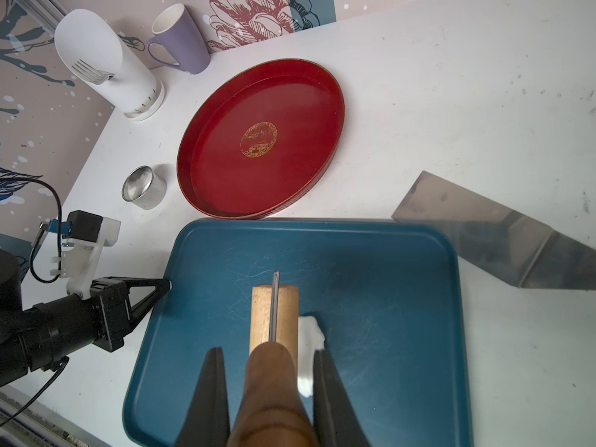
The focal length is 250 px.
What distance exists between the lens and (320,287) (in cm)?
30.3

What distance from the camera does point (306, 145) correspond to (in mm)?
392

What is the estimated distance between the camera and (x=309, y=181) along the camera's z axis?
13.34 inches

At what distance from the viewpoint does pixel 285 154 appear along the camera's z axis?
39.9cm

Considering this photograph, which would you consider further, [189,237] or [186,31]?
[186,31]

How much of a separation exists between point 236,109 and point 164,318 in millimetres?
365

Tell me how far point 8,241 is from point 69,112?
0.32 metres

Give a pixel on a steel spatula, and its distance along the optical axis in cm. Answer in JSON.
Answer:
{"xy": [511, 239], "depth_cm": 26.6}

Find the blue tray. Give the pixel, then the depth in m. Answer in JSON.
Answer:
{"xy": [395, 309], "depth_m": 0.271}

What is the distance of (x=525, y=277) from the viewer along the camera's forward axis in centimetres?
25.1

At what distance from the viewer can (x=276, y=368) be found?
0.09 metres

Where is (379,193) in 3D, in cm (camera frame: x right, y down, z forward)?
(10.5, -3.7, 33.0)

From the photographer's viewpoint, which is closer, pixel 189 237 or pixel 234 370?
pixel 234 370

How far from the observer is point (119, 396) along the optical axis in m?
0.34

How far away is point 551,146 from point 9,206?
37.22 inches

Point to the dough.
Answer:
[308, 345]

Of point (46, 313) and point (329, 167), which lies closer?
point (46, 313)

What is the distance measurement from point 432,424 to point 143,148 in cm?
63.8

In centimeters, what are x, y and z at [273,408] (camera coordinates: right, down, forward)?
(-0.7, 4.8, 7.0)

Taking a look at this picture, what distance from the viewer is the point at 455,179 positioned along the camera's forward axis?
1.004ft

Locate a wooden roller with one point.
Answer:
(288, 313)
